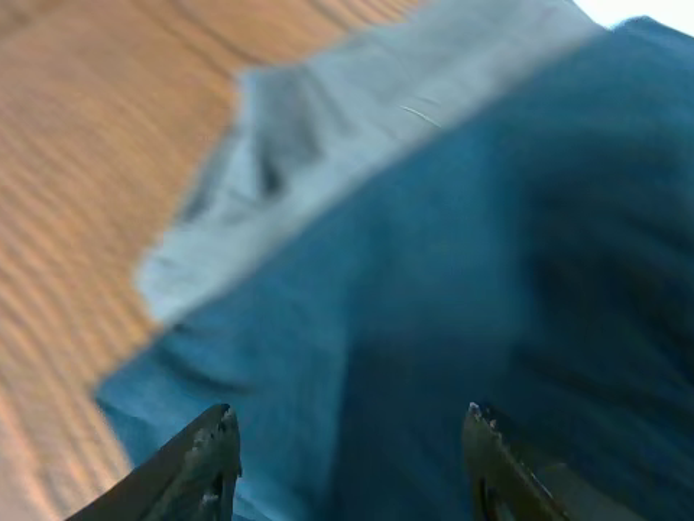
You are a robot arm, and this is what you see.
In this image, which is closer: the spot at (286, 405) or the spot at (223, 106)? the spot at (286, 405)
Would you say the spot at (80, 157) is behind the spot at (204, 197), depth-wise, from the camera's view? yes
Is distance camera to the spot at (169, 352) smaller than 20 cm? yes
